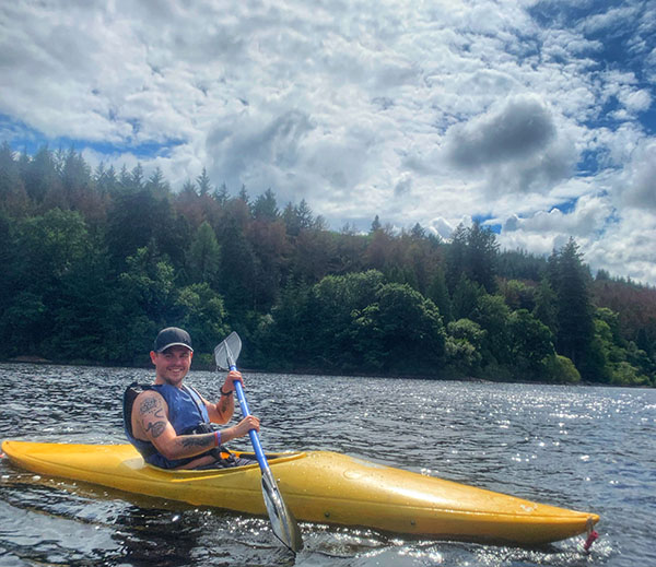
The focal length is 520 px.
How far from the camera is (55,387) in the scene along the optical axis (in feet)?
58.6

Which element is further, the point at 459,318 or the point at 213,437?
the point at 459,318

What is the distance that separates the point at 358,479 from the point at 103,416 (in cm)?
831

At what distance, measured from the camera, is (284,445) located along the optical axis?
877cm

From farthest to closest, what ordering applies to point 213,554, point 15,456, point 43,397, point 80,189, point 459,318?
point 80,189 → point 459,318 → point 43,397 → point 15,456 → point 213,554

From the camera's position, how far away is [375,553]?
14.3ft

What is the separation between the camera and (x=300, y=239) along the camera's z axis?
7475 cm

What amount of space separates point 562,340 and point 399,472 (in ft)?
230

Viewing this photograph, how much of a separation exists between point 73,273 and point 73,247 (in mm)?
4141

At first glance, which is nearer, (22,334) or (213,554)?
(213,554)

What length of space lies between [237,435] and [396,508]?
161 centimetres

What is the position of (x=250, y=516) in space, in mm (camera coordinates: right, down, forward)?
(-756, 2284, 5082)

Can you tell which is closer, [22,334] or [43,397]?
[43,397]

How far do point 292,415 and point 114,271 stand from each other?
39982 mm

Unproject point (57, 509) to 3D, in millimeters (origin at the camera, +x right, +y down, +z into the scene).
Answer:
(-2669, 2232, 5109)

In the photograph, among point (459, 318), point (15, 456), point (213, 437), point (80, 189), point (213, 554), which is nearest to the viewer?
point (213, 554)

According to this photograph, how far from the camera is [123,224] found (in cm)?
5216

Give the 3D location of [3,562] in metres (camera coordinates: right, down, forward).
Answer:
(-2.41, 2.07, 3.85)

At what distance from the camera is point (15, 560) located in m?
3.87

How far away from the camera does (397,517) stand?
471 centimetres

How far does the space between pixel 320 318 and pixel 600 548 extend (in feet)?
167

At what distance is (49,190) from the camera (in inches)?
3036

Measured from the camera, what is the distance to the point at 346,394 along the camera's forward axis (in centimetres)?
2266
